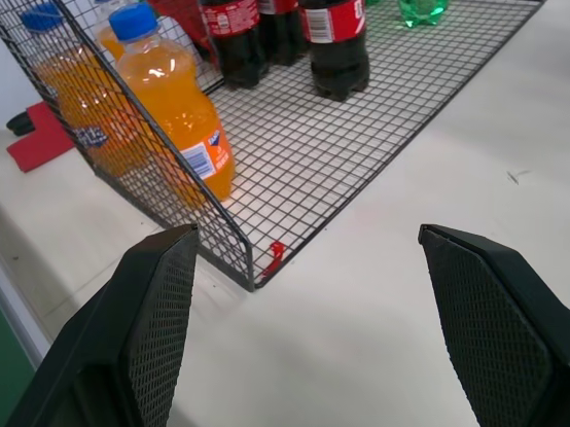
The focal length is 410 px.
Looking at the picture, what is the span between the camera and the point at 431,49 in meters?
0.442

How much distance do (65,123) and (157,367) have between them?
36.3 cm

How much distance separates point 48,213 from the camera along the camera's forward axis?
38.7 centimetres

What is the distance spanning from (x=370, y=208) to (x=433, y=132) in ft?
0.333

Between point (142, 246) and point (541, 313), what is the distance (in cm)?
7.1

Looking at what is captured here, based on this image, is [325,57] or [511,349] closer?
[511,349]

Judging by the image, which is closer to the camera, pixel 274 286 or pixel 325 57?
pixel 274 286

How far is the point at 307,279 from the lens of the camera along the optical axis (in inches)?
10.75

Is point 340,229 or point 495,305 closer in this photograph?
point 495,305

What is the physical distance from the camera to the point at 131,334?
0.060 m

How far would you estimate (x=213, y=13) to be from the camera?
1.304 feet

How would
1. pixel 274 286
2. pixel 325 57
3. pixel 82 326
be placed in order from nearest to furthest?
pixel 82 326 → pixel 274 286 → pixel 325 57

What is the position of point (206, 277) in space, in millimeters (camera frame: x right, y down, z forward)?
(-57, 46, 292)

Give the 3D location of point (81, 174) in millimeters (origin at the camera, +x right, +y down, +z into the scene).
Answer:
(-215, -41, 421)

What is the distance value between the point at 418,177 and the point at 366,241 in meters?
0.074

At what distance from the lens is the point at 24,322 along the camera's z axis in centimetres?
21.0

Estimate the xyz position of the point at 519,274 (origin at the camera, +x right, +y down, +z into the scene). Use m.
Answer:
(0.041, 0.011, 0.073)

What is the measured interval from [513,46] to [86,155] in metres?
0.442

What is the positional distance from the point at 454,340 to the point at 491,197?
0.755 feet

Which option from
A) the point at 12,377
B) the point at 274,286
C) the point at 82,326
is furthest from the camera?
the point at 274,286

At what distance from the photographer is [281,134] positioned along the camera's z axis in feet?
1.306

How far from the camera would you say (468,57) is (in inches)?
16.40

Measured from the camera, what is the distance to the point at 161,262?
75 mm
